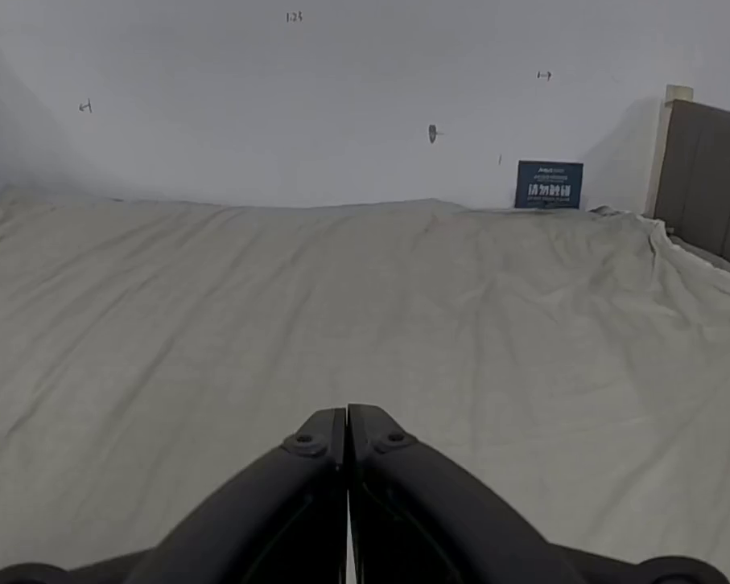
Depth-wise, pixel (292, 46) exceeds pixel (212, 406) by 48 centimetres.
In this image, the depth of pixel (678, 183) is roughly 85 centimetres.
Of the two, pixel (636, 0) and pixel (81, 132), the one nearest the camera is pixel (636, 0).
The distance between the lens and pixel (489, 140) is 104 centimetres.
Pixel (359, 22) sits 93 centimetres from the camera.
